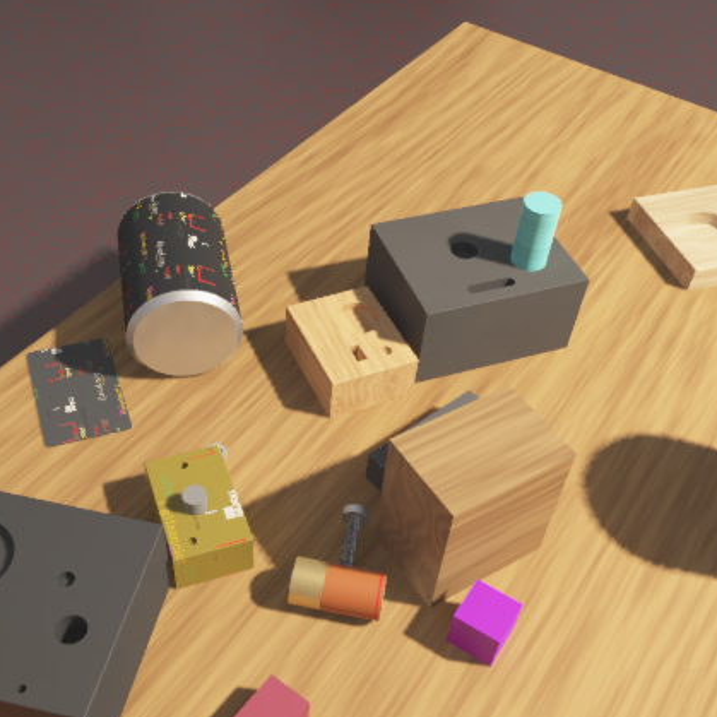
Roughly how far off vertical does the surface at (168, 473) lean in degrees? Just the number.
90
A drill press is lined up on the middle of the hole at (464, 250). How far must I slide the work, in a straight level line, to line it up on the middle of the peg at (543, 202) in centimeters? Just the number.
4
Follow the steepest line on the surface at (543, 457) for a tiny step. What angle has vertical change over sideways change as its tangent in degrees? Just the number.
1
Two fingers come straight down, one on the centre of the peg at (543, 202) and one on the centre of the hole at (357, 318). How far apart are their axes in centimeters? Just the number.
12
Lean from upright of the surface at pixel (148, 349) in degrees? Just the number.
1
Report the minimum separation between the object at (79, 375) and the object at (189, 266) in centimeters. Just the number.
2
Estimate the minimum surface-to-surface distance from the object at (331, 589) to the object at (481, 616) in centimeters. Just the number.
4
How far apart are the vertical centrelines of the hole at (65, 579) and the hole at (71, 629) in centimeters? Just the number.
3
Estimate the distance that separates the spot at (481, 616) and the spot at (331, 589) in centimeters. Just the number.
8
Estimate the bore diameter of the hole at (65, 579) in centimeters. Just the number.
1
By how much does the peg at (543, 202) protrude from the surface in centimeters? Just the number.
5
